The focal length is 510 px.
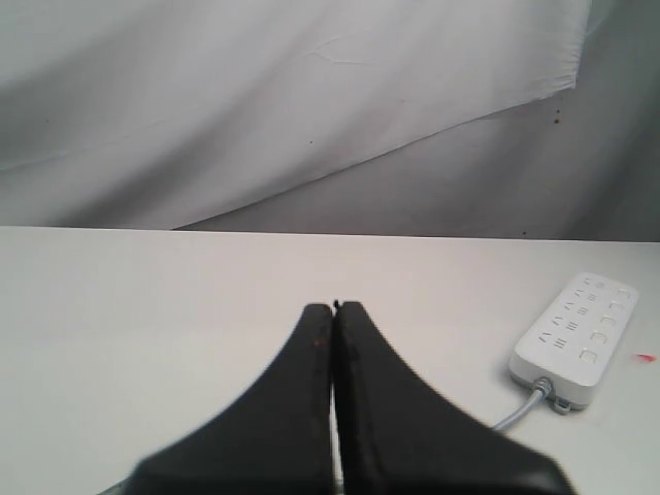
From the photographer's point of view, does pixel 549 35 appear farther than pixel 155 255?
Yes

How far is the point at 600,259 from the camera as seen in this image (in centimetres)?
79.7

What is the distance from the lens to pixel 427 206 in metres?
1.212

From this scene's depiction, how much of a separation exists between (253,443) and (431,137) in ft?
3.714

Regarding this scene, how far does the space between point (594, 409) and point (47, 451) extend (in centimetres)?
45.4

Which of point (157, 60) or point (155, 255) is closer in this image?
point (155, 255)

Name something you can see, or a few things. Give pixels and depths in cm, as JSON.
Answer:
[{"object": "power strip", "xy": [579, 335], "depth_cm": 52.9}]

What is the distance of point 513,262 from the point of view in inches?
29.74

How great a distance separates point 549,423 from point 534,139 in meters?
0.894

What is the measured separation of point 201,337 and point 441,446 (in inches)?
19.06

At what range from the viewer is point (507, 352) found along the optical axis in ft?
1.756

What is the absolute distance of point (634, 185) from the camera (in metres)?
1.251

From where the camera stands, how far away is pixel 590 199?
1.268 meters

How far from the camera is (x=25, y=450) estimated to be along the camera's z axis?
373 millimetres

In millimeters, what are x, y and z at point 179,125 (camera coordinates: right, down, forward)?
(-290, -195, 997)

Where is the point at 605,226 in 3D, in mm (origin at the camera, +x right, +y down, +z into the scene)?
(699, 4, 1290)

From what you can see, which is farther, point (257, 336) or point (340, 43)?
point (340, 43)

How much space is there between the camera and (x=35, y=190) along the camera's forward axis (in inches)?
39.12
